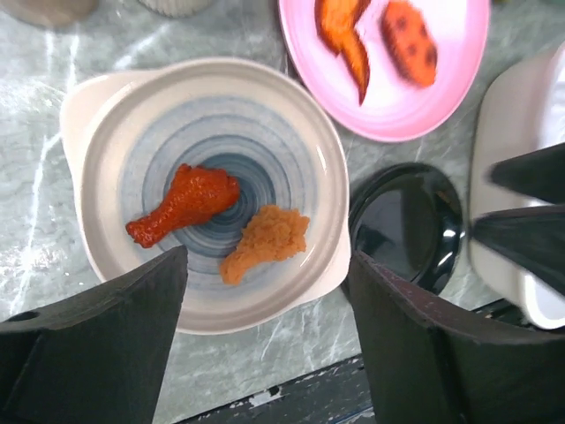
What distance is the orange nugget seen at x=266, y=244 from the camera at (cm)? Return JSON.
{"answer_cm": 22.9}
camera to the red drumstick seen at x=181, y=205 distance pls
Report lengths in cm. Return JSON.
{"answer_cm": 21.0}
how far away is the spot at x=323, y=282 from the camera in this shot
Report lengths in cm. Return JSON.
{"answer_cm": 27.3}
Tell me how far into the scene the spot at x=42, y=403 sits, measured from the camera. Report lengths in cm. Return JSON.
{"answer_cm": 6.4}
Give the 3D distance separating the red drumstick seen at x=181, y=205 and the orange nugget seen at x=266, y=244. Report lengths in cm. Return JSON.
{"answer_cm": 6.0}
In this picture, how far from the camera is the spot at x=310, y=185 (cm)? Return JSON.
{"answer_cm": 27.3}
